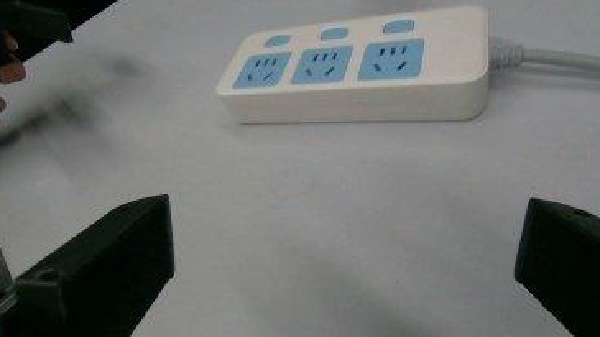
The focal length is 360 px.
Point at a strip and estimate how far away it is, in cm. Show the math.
Location: (362, 92)
Edge pixels: (215, 88), (524, 56)
Apparent size = sqrt((524 - 215)^2 + (88 - 56)^2) = 311 px
True size: about 18.3 cm
Depth = focal length * true size / apparent size = 360 * 18.3 / 311 = 21.2 cm
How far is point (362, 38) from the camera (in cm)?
21.5
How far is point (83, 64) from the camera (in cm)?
41.1
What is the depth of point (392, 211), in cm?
17.6
